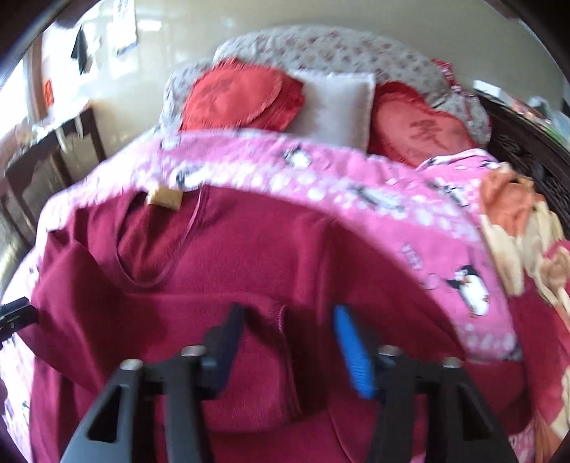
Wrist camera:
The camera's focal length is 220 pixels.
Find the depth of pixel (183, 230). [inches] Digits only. 6.5
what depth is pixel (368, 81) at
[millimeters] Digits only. 490
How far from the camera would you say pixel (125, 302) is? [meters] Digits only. 0.142
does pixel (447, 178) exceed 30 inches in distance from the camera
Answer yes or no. No.
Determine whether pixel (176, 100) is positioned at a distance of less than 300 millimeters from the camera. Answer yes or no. No.
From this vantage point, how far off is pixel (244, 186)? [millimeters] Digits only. 190
